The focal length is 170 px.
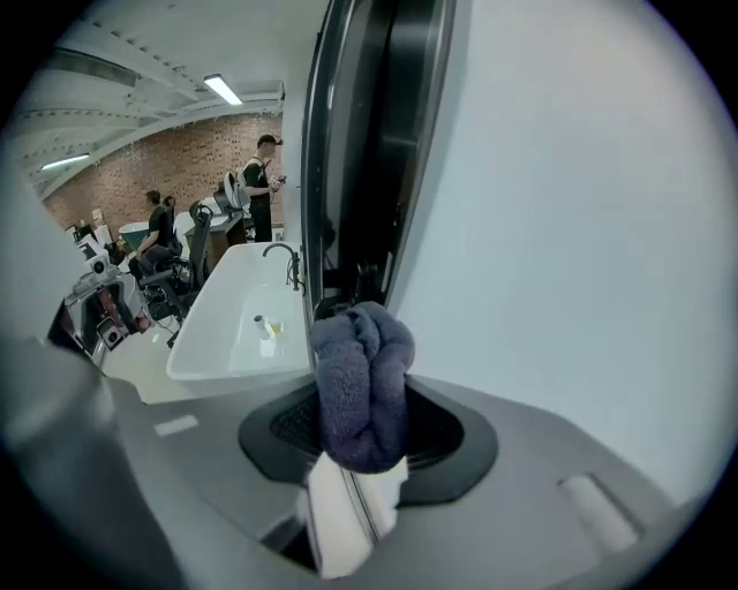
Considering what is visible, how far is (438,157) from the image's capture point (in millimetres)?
79

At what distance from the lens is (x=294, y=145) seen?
1.93m

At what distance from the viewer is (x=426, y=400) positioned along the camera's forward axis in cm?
6.9

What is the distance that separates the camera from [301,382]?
3.19 inches

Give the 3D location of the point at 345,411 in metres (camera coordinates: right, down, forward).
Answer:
(-0.011, 0.057, 0.071)

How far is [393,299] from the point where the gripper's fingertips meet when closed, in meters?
0.07

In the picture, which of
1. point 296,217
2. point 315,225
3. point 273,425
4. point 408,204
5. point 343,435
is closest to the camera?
point 273,425

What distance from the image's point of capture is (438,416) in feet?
0.20

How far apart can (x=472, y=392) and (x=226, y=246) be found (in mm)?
2199

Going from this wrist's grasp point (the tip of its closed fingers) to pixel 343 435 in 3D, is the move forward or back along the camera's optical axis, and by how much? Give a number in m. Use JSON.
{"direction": "back", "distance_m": 0.038}

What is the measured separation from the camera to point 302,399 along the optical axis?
65 millimetres

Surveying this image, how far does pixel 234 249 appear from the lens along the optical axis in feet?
4.90

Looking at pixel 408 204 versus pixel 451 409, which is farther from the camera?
pixel 408 204

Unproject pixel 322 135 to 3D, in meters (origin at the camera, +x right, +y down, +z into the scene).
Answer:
(-0.048, -0.160, 0.143)

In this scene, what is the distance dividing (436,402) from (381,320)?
0.05 m

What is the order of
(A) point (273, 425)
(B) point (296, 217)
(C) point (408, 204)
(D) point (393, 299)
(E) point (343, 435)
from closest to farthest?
(A) point (273, 425)
(E) point (343, 435)
(C) point (408, 204)
(D) point (393, 299)
(B) point (296, 217)

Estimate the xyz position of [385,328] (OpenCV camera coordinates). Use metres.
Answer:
(0.010, 0.023, 0.099)

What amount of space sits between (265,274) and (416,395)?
6.115ft

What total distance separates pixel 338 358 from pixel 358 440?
0.04m

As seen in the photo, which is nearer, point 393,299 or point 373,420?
point 373,420

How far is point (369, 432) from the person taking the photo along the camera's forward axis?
74mm

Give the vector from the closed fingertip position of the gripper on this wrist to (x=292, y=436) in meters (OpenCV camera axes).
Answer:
(-0.025, 0.008, -0.050)

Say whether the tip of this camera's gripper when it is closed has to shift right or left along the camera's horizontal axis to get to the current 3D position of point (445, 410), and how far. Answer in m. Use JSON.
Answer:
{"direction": "right", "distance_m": 0.038}

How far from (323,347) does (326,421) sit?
0.119 ft

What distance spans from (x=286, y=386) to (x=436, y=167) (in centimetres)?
13.9

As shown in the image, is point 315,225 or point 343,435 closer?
point 343,435

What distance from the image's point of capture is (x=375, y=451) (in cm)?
7.0
